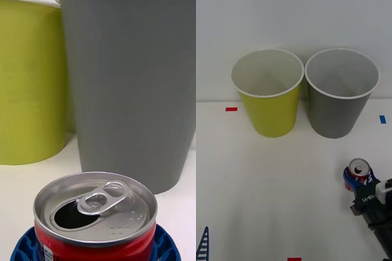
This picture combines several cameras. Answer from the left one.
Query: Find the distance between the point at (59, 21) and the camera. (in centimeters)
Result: ~30.8 centimetres.
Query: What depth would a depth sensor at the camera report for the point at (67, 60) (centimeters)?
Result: ~27.2 centimetres.
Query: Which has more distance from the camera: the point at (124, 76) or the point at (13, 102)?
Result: The point at (13, 102).
